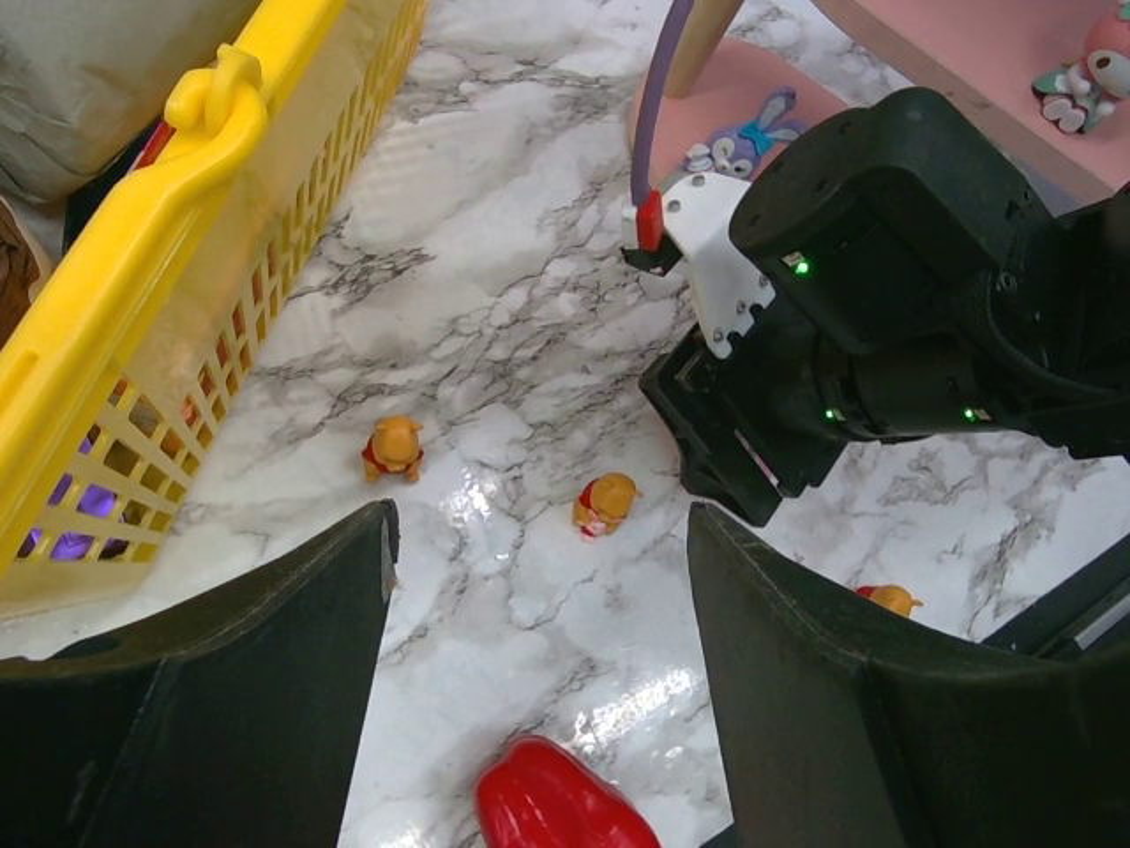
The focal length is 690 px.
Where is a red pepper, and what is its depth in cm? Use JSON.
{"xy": [539, 799], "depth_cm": 31.1}
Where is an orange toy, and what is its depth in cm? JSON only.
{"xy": [394, 451], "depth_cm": 34.8}
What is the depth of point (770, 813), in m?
0.09
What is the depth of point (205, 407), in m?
0.30
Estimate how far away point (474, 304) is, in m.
0.43
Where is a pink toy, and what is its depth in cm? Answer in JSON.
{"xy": [1081, 92], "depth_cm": 31.6}
